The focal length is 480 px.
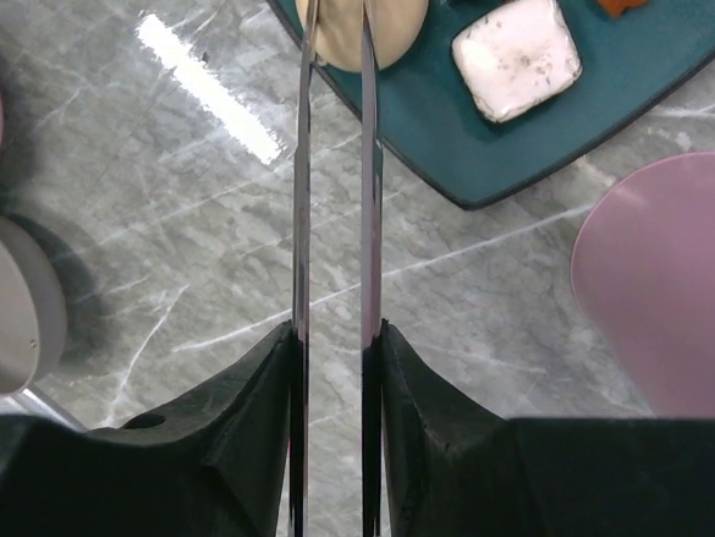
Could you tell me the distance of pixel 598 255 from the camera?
0.24 m

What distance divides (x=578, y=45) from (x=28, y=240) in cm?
29.2

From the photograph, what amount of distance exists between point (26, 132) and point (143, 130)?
2.82 inches

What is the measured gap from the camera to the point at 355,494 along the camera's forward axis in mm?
324

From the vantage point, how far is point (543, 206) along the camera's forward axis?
23.9 centimetres

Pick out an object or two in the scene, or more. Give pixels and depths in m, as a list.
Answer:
- teal plate (467,142): 0.217 m

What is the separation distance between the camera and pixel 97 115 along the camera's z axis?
0.839 ft

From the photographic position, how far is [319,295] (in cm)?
27.4

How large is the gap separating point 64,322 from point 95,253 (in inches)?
1.72

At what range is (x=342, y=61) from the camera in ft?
0.60

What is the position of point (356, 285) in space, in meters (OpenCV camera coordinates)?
(-0.001, 0.010, 0.269)

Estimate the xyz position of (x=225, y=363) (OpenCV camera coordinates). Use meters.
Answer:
(-0.083, 0.060, 0.301)

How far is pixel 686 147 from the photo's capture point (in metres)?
0.22

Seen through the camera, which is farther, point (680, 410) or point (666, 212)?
point (680, 410)

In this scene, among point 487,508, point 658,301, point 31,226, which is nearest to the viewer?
point 487,508

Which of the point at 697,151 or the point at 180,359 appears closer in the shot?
the point at 697,151

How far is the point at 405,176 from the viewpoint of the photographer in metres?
0.24

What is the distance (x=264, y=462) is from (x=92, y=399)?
294 millimetres
